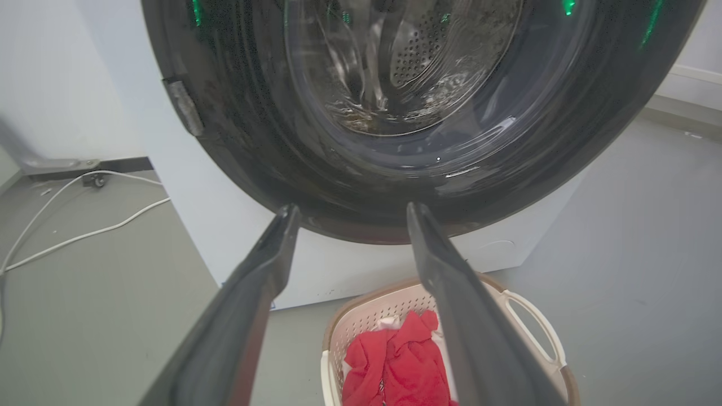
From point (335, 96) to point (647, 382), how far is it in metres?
0.72

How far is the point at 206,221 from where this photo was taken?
1.181 feet

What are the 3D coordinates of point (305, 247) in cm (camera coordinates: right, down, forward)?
(-8.4, 8.3, 43.1)

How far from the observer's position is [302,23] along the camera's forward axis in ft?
0.81

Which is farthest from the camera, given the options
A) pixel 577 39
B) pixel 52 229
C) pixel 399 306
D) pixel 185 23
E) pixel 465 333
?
pixel 52 229

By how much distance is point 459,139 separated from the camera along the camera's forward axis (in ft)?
1.25

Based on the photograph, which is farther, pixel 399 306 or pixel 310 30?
pixel 399 306

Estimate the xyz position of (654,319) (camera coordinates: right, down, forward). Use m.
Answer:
(0.640, 0.271, 0.558)

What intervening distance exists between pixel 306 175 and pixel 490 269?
498 mm

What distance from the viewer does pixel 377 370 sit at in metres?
0.42

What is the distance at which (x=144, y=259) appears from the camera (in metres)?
0.68

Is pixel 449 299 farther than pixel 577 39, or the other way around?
pixel 577 39

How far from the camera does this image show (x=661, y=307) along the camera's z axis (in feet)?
1.91

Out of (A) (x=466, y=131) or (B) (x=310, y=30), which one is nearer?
(B) (x=310, y=30)

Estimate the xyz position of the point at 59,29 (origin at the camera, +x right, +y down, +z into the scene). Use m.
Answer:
(-0.756, -0.419, 0.638)

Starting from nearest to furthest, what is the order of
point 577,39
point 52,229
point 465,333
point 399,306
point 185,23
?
1. point 465,333
2. point 185,23
3. point 577,39
4. point 399,306
5. point 52,229

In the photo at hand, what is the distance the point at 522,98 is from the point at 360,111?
20.5 cm

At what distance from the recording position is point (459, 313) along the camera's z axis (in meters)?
0.06

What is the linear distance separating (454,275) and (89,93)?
112.2 cm

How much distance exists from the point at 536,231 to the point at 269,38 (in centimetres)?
57.3

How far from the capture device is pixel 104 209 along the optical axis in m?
0.81

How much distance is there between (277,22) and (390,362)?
48.1cm

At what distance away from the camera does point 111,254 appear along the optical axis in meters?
0.69
